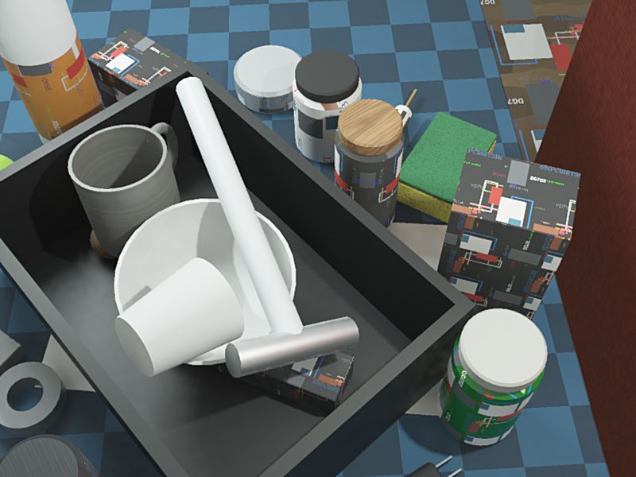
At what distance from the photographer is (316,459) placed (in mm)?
543

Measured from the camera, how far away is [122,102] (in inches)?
28.03

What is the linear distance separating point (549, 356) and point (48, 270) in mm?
497

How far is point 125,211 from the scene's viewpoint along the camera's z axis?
646mm

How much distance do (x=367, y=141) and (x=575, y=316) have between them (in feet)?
2.29

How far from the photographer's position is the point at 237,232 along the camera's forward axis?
622mm

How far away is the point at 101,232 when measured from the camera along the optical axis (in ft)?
2.22

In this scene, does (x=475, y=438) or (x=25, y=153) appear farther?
(x=25, y=153)

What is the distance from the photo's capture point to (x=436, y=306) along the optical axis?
2.012ft

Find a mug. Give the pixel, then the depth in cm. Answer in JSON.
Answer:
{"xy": [122, 168], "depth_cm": 71.7}

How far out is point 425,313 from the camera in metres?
0.64

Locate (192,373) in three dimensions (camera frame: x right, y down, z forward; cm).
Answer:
(-11.5, 12.4, 68.0)

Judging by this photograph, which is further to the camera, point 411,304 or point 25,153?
point 25,153

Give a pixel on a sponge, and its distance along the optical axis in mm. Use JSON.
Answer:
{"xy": [440, 164], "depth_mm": 771}

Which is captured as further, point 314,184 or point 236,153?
point 236,153

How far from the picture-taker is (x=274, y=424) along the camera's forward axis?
653 millimetres

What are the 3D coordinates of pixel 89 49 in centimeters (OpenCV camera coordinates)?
(-28.8, -23.8, 93.1)

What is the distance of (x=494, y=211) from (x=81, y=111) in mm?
445

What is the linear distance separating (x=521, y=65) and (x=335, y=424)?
4.842 ft
